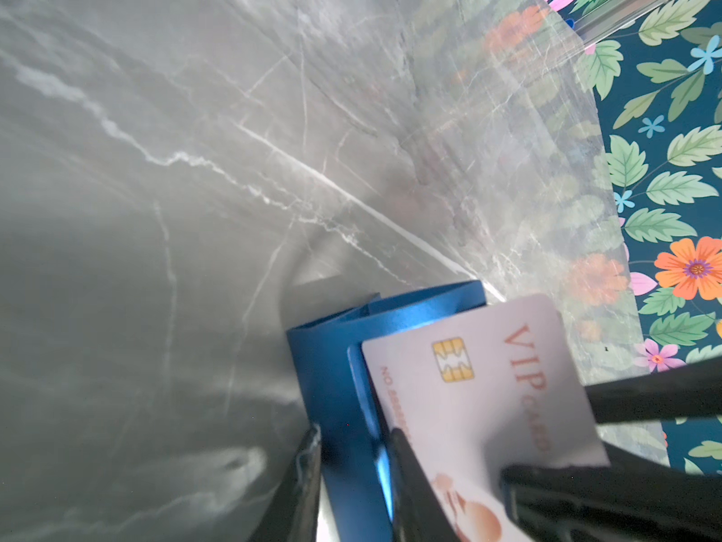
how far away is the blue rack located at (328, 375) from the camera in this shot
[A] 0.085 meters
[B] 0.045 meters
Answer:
A
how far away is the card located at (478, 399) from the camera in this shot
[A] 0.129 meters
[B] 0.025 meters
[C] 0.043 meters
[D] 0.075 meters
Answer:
D
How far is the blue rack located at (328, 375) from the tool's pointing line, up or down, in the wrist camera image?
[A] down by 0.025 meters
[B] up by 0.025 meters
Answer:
B
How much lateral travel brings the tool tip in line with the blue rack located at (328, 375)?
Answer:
Left by 0.009 meters.
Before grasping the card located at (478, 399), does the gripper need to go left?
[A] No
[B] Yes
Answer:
A
